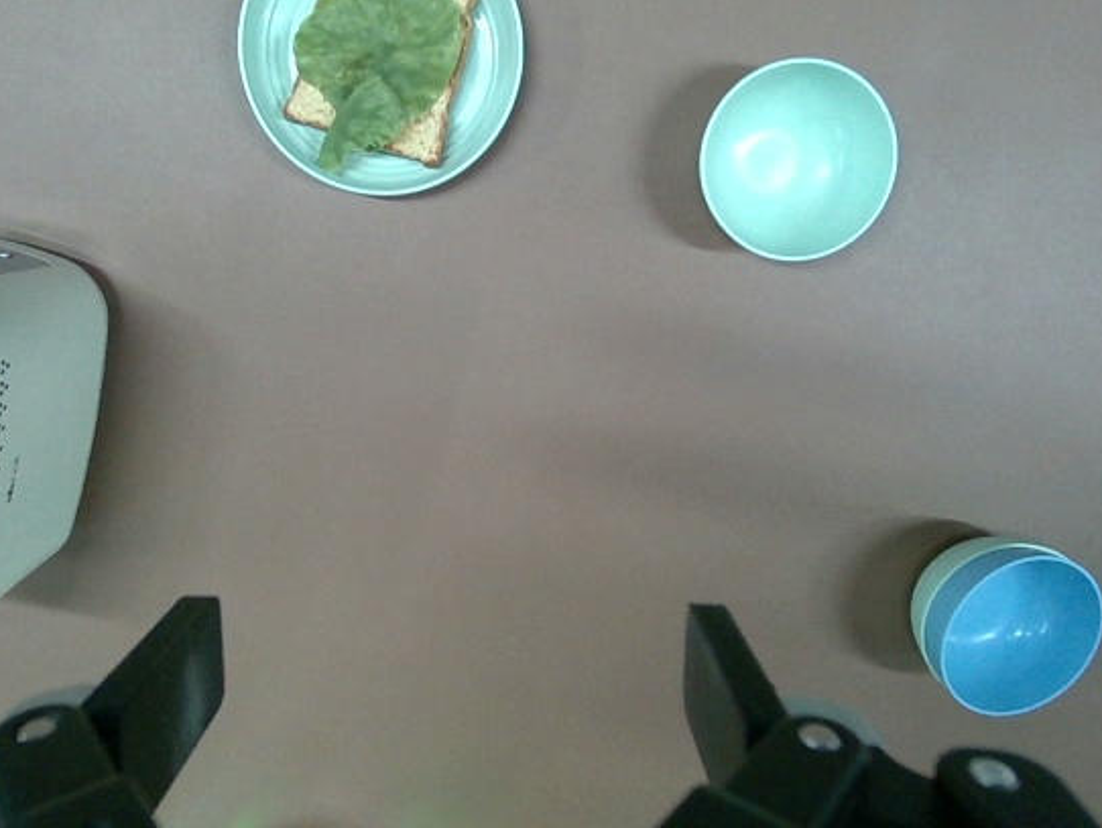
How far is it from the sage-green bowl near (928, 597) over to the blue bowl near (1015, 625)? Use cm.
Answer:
~9.4 centimeters
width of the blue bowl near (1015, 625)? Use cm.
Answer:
~13.4 centimeters
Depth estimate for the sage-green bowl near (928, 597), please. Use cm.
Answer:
~60.0 centimeters
